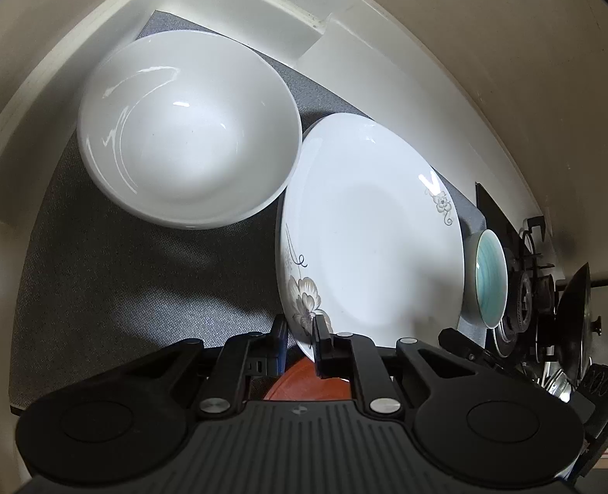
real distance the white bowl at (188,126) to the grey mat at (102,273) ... 104 mm
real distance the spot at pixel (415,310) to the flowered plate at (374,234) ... 82 mm
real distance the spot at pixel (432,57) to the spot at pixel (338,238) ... 317 mm
